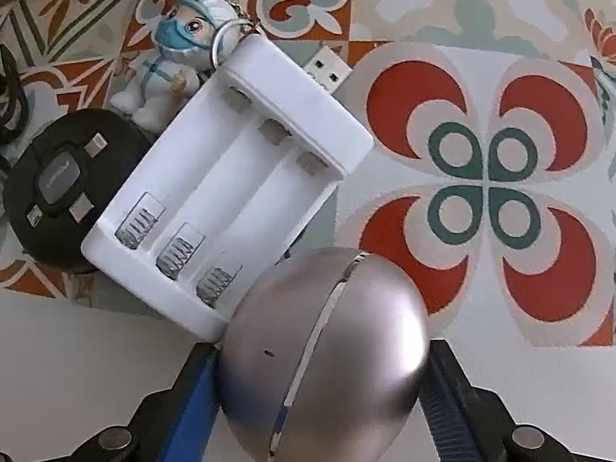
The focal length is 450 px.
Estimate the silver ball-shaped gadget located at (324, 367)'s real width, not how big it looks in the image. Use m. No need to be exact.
About 0.05 m.
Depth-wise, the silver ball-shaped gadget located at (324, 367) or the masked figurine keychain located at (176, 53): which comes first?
The silver ball-shaped gadget.
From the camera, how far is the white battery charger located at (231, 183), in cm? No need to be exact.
About 12 cm.
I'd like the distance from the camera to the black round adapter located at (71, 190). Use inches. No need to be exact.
About 5 in.
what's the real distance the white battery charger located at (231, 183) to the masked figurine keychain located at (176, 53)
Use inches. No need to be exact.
About 2 in.
